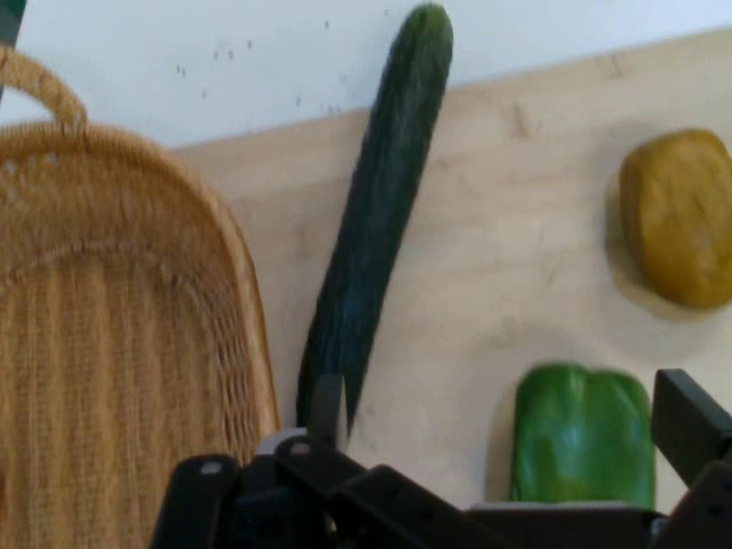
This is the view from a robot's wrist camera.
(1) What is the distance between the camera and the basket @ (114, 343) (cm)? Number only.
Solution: 42.2
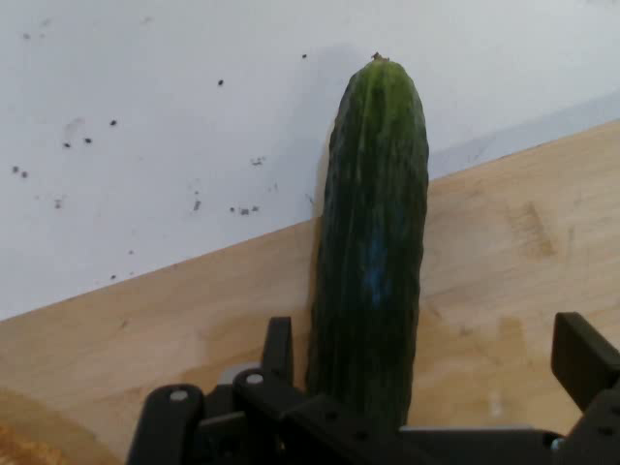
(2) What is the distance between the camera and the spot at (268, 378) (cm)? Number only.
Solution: 12.9
